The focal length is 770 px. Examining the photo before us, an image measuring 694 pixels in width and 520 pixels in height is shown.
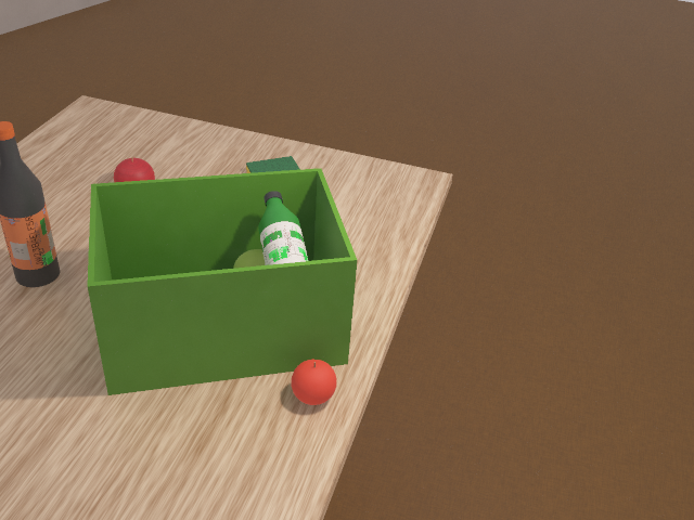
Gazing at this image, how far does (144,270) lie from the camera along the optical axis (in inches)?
53.91

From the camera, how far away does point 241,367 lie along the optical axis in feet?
3.998

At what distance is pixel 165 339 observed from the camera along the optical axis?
114.5 cm

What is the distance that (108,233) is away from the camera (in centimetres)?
130.5

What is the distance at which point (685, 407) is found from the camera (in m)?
2.199

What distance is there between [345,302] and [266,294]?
0.417 feet

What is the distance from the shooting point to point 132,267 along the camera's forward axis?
1359mm

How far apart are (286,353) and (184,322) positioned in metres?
0.178

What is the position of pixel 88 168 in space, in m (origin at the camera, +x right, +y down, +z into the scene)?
(-0.566, -0.200, 1.689)

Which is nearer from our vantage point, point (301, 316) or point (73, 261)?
point (301, 316)

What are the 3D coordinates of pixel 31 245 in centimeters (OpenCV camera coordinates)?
(-53.8, -2.5, 132.0)

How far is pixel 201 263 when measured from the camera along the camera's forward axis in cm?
138.9

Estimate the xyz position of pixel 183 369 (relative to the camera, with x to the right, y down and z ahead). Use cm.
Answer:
(-25.2, 17.0, 119.2)

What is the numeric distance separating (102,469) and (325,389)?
1.101ft

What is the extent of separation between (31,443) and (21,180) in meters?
0.427

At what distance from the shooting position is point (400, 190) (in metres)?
1.700

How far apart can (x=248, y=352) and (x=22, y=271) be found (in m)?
0.458

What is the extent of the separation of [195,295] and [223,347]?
116 mm

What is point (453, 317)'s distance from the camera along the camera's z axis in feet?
8.015
